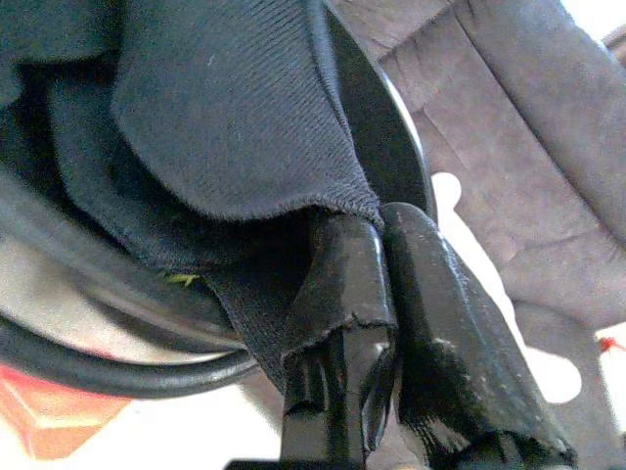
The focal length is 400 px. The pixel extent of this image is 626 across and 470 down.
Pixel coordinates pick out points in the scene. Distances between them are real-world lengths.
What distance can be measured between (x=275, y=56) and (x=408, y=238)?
0.064 metres

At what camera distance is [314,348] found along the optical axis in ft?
0.195

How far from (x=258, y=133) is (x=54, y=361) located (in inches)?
4.16

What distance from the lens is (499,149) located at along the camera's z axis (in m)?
0.897

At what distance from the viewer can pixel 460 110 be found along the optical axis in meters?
0.894

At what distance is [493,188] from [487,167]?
0.050m

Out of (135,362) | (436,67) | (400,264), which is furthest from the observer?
(436,67)

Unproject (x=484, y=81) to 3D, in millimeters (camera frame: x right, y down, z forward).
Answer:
(389, -332, 888)

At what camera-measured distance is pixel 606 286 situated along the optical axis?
0.935 m

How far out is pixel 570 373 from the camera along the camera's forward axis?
757mm

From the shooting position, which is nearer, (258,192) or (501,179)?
(258,192)

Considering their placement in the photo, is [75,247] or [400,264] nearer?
[400,264]

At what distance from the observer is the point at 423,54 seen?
890 millimetres

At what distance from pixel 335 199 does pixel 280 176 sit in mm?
20

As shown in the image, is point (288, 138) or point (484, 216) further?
point (484, 216)

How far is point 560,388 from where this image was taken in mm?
739

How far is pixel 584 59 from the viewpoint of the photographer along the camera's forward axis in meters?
0.851

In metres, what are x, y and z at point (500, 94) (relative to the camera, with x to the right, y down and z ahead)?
(0.425, -0.304, 0.890)

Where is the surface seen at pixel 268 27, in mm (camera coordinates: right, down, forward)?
(-12, -55, 107)

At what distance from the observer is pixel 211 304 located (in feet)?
0.402

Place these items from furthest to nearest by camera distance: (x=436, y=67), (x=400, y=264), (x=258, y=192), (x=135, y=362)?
1. (x=436, y=67)
2. (x=135, y=362)
3. (x=258, y=192)
4. (x=400, y=264)

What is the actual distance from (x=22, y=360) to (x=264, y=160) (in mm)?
105

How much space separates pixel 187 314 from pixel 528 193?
0.963 metres
